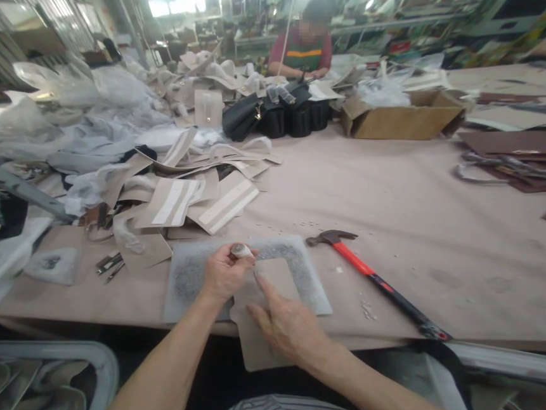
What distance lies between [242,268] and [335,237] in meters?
0.26

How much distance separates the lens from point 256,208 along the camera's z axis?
22.88 inches

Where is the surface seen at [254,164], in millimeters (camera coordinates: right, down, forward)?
(-63, -173, 662)

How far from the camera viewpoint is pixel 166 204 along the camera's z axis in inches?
18.17

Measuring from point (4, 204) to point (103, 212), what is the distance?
0.26 m

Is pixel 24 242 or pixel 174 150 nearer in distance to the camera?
pixel 24 242

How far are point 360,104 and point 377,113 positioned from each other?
0.258 ft

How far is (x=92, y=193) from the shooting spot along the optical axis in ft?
1.64

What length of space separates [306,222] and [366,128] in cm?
57.9

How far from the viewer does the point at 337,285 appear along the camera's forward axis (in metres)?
0.44

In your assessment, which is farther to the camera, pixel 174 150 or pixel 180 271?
pixel 174 150

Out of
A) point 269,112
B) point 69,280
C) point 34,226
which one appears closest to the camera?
point 69,280

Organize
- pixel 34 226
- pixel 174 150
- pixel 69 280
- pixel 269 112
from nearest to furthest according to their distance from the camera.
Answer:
1. pixel 69 280
2. pixel 34 226
3. pixel 174 150
4. pixel 269 112

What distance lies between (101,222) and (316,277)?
0.58 metres

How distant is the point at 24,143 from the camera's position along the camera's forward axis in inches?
23.22

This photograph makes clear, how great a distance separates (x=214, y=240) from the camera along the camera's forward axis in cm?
47.2

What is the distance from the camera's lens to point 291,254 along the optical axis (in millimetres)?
451

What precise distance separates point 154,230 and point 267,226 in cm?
28.4

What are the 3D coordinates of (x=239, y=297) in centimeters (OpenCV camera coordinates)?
(-6.2, 22.7, 36.0)

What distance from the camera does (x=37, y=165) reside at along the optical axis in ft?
1.82

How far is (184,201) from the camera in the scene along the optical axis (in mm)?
462

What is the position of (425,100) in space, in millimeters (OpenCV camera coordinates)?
(580, -549, 990)

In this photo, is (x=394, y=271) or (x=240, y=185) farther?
(x=240, y=185)
